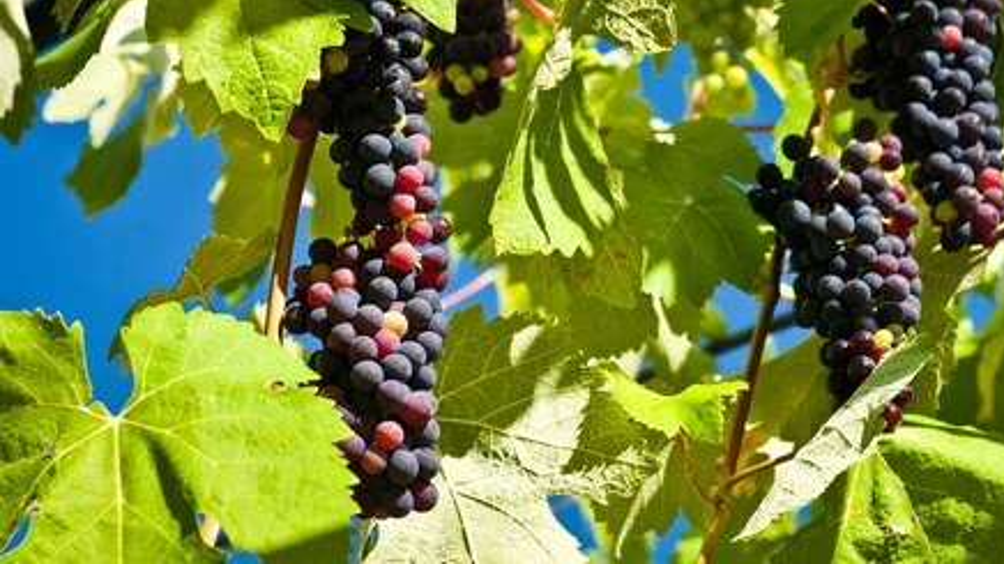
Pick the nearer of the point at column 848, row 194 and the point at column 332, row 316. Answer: The closer one is the point at column 332, row 316.
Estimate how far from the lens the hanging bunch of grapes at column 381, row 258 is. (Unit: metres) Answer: Somewhere near 0.875 m.
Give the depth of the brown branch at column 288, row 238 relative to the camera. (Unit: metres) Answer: 0.887 m or so.
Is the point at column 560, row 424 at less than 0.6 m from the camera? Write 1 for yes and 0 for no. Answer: 0
